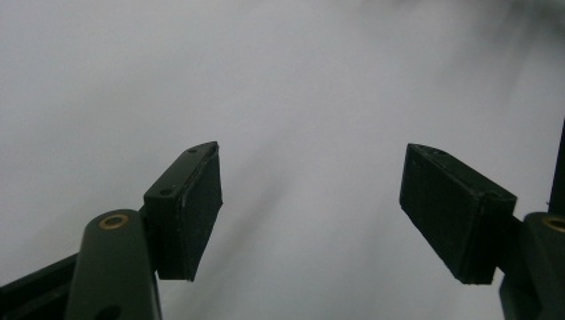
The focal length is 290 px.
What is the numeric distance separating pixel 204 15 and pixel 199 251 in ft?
0.619

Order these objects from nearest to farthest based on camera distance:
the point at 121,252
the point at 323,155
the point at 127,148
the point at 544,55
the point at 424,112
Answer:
the point at 121,252 < the point at 127,148 < the point at 323,155 < the point at 424,112 < the point at 544,55

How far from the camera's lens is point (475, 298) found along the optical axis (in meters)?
0.169

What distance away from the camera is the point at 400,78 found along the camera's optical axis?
0.755 feet

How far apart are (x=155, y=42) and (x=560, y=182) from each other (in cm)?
31.7

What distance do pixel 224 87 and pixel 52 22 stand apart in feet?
0.378

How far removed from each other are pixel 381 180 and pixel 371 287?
0.066 m

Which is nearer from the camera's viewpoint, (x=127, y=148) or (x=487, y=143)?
(x=127, y=148)

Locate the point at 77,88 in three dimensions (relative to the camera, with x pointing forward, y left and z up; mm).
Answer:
(168, 120, 42)

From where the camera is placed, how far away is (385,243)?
171 millimetres

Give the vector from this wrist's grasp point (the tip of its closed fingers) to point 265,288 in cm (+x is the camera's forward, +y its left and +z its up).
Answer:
(3.5, 1.8, -6.3)

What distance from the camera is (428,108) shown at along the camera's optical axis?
22.3 centimetres

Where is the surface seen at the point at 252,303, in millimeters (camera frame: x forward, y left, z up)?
(142, 15, -71)

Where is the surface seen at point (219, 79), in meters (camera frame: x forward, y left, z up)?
(0.192, 0.042, 0.054)

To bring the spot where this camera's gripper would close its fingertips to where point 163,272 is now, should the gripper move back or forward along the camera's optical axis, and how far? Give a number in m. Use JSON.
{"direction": "back", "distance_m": 0.038}

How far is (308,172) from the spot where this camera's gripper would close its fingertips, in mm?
67

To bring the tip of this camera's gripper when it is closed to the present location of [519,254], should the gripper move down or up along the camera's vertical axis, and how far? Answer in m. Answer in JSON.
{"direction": "down", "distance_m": 0.020}

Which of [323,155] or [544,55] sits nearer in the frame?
[323,155]

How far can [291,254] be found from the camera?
0.513 feet

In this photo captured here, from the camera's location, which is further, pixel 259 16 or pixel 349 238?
pixel 259 16

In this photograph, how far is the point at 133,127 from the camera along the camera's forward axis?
0.543 ft

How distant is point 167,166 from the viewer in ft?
0.526

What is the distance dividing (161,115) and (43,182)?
67 mm

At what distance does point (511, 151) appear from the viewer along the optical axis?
224mm

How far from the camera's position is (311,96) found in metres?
0.203

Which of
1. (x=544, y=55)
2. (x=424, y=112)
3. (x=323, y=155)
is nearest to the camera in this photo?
(x=323, y=155)

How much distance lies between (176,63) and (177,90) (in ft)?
0.070
